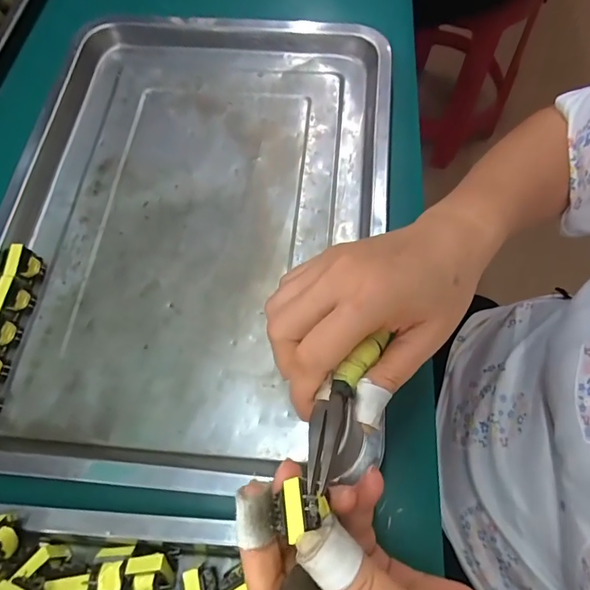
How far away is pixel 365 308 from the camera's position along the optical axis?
0.198 meters

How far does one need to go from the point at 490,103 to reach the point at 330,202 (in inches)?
45.95

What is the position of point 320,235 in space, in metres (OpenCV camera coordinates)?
(0.019, -0.046, 0.322)

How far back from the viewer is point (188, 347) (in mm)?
300

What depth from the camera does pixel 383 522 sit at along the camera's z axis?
0.837 feet

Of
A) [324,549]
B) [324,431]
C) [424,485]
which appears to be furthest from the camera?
[424,485]

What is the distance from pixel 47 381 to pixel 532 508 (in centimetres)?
35.4

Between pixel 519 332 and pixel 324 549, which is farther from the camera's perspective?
pixel 519 332

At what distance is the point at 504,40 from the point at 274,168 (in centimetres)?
105.8

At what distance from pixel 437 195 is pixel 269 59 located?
108.6 centimetres

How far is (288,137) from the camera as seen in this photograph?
1.191 feet

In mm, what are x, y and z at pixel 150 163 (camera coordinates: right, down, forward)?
(-123, -113, 364)

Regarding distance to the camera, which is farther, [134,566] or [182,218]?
[182,218]

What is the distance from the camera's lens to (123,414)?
11.27 inches

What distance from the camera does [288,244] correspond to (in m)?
0.325

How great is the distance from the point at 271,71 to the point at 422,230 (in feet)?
0.822

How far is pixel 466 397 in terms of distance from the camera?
0.388 m

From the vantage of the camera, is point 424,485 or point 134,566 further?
point 424,485

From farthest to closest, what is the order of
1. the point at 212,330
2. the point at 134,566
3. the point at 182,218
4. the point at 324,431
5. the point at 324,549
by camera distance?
the point at 182,218, the point at 212,330, the point at 134,566, the point at 324,431, the point at 324,549

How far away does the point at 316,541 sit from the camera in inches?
6.67

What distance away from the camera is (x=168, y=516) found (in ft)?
0.807

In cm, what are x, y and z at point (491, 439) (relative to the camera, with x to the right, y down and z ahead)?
(16.1, 11.7, 34.9)

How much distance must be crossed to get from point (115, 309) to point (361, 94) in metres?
0.275
